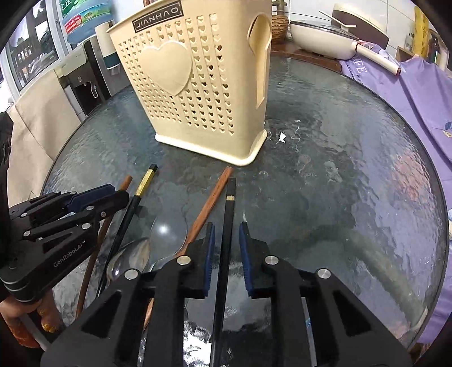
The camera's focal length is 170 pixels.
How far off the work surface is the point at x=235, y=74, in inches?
Its height is 3.7 in.
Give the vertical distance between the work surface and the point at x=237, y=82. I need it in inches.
It's 3.5 in up.
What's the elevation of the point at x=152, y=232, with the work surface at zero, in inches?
Its height is 0.0 in.
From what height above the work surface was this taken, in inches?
It's 5.2 in up.
